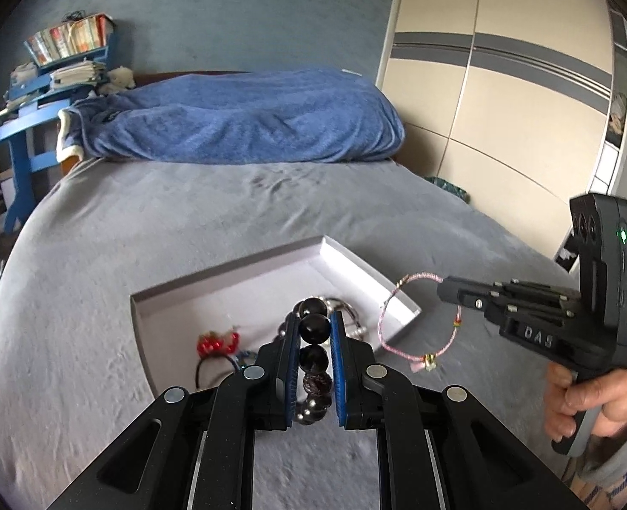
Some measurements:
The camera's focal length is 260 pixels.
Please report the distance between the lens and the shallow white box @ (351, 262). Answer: 37.8 centimeters or so.
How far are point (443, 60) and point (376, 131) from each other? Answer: Somewhere around 100.0 centimeters.
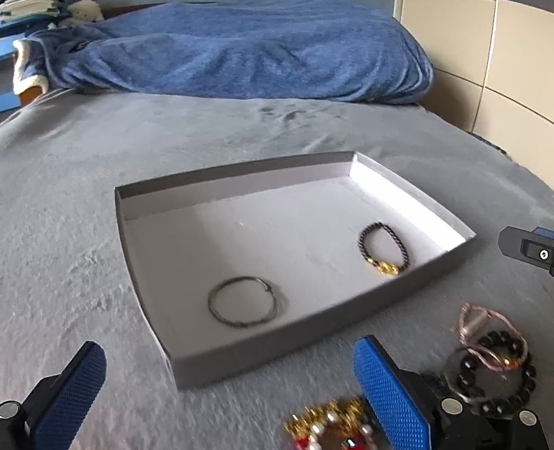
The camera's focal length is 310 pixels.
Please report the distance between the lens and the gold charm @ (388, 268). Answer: 25.3 centimeters or so.
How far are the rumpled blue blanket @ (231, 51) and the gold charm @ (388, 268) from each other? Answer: Somewhere around 83.9 centimeters.
